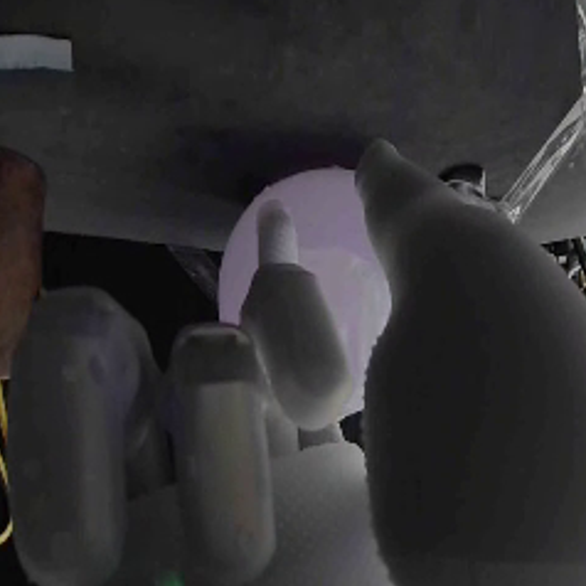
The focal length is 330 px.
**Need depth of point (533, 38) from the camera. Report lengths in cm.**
11.5 cm

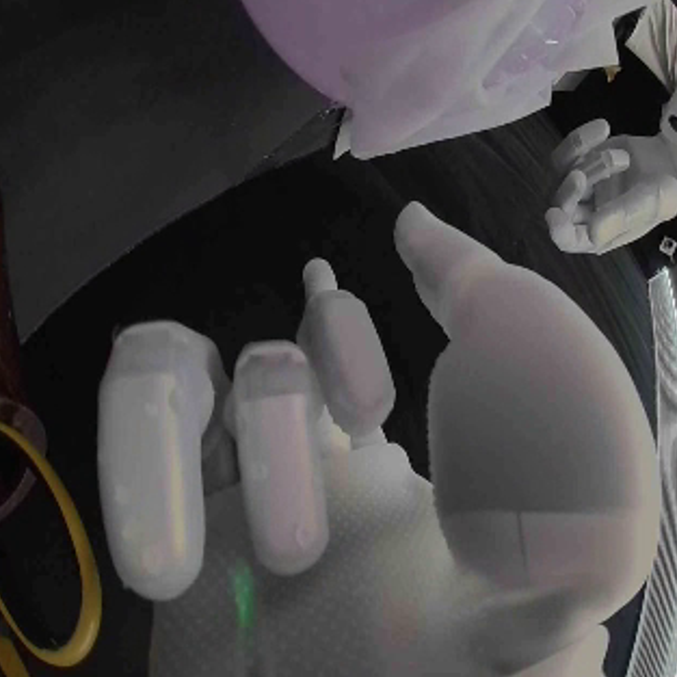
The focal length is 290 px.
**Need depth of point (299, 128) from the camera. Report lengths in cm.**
23.3 cm

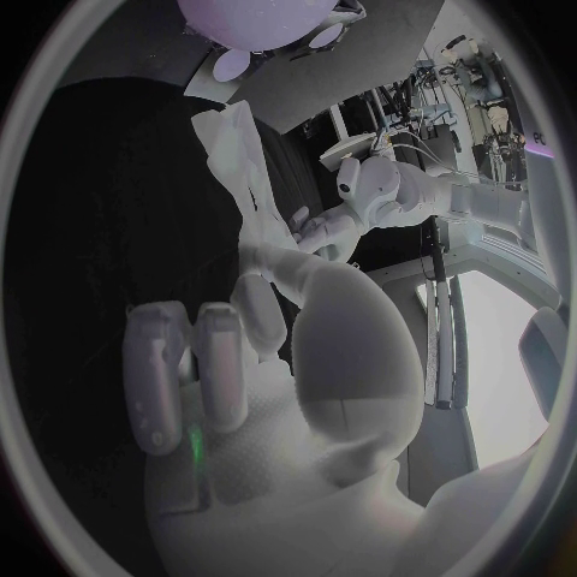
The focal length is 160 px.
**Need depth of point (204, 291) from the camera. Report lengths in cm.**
56.2 cm

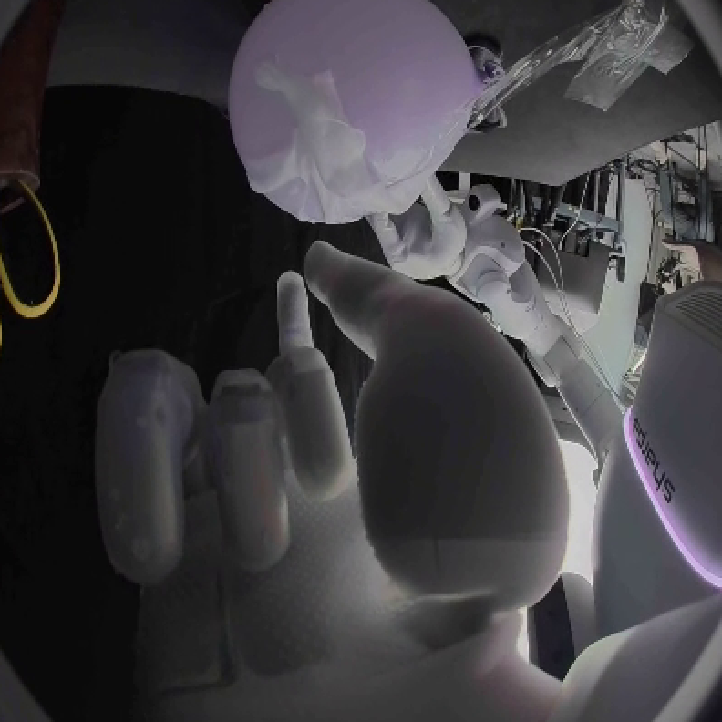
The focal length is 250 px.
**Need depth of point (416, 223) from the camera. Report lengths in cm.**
28.7 cm

